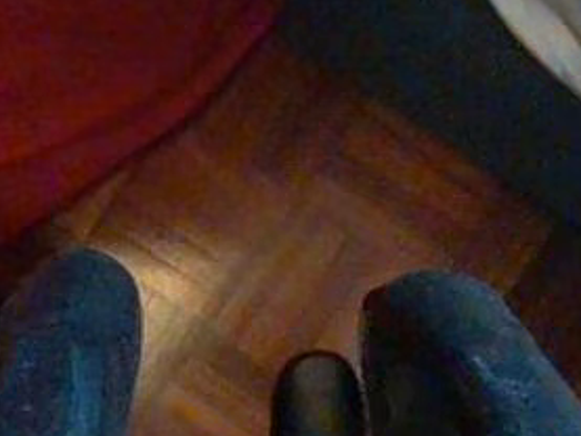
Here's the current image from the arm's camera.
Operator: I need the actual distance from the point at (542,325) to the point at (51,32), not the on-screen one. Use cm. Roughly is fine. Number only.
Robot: 43
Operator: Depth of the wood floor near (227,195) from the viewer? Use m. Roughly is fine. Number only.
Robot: 0.65
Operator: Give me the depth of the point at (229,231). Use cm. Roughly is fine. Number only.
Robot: 65
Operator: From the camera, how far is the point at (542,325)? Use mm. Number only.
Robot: 656
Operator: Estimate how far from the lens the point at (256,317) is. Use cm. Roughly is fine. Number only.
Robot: 64
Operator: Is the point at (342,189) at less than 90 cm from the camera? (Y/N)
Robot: Y
